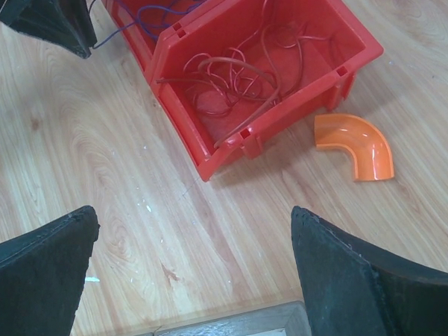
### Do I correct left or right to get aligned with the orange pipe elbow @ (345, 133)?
The answer is right.

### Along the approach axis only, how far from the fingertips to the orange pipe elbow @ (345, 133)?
0.142 metres ahead.

